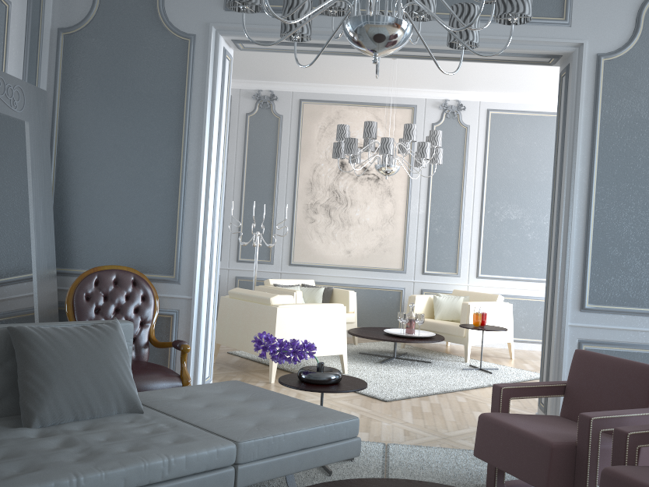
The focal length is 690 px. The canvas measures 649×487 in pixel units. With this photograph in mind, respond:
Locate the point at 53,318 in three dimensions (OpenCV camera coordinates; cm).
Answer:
(-152, 42, 394)

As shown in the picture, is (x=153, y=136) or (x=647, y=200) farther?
(x=153, y=136)

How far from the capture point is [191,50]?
13.2 feet

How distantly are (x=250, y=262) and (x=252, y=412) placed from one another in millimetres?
5078

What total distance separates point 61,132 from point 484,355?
14.8 ft

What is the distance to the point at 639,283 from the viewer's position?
3.78 m

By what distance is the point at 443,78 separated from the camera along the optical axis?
271 inches

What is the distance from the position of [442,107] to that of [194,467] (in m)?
5.99

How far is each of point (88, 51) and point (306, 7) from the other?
2.05m

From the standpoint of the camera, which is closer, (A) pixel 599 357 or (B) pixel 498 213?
(A) pixel 599 357

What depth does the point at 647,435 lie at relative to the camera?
2.33 metres

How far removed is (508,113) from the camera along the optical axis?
741 cm

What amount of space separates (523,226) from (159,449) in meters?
5.96

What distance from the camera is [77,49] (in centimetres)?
410

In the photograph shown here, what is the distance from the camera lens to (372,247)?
24.8ft

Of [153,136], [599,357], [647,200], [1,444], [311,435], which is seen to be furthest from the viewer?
[153,136]

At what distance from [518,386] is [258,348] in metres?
1.16

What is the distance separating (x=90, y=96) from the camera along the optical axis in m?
4.09

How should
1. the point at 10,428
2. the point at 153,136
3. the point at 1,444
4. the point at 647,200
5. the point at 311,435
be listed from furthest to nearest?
the point at 153,136, the point at 647,200, the point at 311,435, the point at 10,428, the point at 1,444

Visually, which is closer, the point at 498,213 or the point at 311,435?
the point at 311,435

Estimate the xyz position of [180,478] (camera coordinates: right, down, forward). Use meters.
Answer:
(-0.44, 0.72, 2.12)

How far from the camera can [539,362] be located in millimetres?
6589

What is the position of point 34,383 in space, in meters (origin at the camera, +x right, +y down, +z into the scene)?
(-0.96, 0.46, 2.32)
